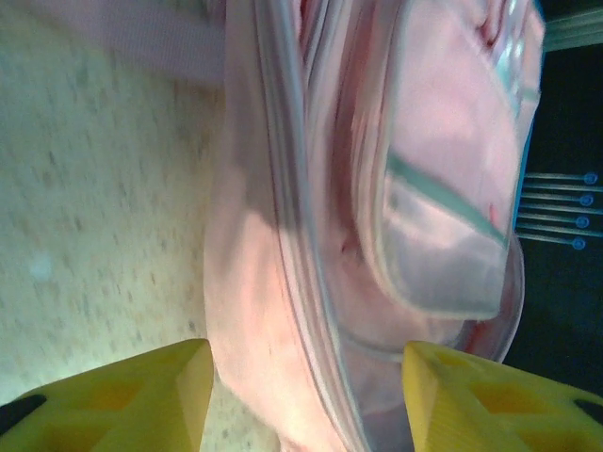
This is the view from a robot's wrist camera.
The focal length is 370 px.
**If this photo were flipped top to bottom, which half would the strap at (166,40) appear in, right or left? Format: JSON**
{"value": "left"}

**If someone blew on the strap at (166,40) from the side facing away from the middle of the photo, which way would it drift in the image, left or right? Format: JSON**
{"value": "right"}

